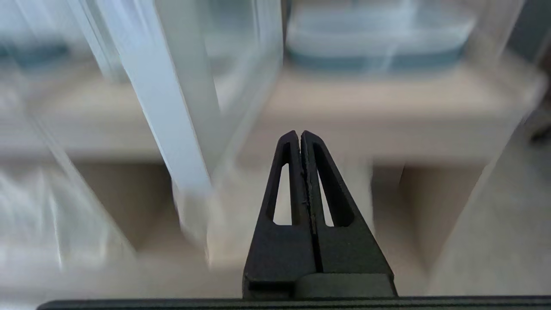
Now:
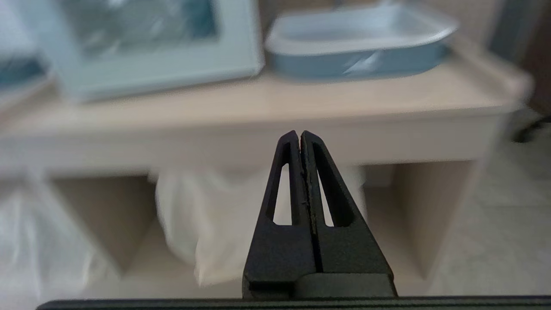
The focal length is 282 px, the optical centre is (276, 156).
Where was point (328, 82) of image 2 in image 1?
[344, 78]
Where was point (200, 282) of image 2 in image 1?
[210, 263]
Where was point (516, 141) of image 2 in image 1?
[531, 144]
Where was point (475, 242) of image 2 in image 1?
[480, 242]
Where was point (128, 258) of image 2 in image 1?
[142, 238]
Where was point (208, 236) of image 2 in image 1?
[219, 221]
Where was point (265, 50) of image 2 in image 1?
[285, 44]
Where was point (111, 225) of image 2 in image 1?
[128, 206]
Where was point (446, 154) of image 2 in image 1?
[456, 155]
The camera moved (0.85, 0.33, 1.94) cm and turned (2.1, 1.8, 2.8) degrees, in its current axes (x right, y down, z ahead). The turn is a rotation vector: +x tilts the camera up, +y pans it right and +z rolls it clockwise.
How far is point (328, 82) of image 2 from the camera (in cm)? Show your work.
Same point in image 1: (344, 78)
Lens distortion: small
Without the rotation = (344, 78) rotated by (-2.1, -1.8, -2.8) degrees = (331, 87)
Parallax in y = 87 - 82 = 5 px, too small to triangulate
Estimated depth: about 49.6 cm
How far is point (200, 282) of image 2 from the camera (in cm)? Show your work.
Same point in image 1: (210, 263)
Lens distortion: small
Without the rotation = (210, 263) rotated by (-2.1, -1.8, -2.8) degrees = (205, 279)
Parallax in x = 205 - 200 = 5 px, too small to triangulate
Estimated depth: about 73.6 cm
